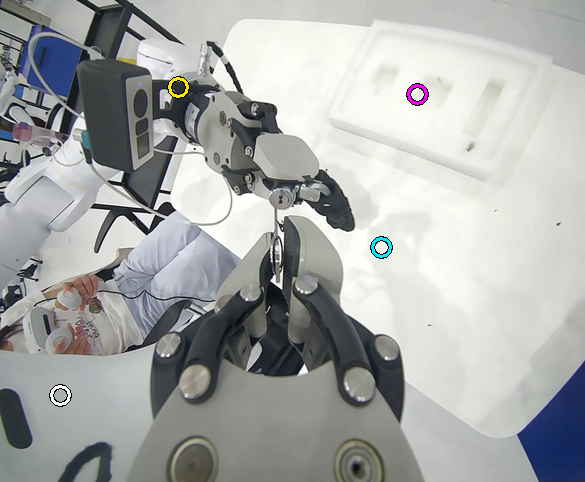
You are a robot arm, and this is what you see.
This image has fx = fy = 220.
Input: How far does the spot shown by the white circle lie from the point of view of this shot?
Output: 23.1 centimeters.
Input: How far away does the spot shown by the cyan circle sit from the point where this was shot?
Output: 42.4 centimeters.
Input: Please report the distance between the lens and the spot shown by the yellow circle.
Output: 21.0 centimeters.
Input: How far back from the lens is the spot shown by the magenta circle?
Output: 37.0 centimeters.
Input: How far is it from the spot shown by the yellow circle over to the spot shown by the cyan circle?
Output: 40.3 centimeters.
